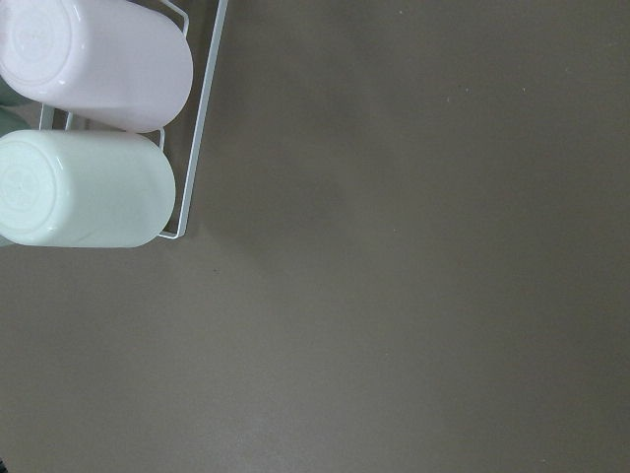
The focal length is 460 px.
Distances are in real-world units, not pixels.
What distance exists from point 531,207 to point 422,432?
208mm

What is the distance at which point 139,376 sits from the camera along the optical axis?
1.353ft

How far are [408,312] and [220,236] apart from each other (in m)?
0.168

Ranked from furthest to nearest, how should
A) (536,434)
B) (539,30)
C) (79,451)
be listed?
(79,451), (536,434), (539,30)

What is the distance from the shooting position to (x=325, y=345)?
15.36 inches

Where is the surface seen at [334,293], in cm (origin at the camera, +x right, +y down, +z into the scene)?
(1.6, 4.5, 38.2)

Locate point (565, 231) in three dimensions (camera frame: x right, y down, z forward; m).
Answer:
(0.194, -0.006, 0.355)

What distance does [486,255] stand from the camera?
36.4 centimetres

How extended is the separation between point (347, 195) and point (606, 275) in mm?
212

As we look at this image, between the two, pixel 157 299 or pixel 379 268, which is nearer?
pixel 379 268

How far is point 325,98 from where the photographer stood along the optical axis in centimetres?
35.9

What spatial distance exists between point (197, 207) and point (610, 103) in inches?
12.96

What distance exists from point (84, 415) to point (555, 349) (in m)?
0.419

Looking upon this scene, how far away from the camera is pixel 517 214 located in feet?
1.171

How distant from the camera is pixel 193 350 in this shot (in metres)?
0.403

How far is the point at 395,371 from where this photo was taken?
0.387 metres

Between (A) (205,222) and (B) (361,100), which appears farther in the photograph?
(A) (205,222)

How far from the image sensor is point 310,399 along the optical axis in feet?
1.308

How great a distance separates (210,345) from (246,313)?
44 mm

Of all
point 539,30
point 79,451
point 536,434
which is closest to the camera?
point 539,30

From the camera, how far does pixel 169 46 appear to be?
0.862 feet

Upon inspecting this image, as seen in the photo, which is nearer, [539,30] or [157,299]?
[539,30]

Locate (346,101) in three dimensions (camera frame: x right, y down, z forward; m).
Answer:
(0.024, -0.107, 0.358)
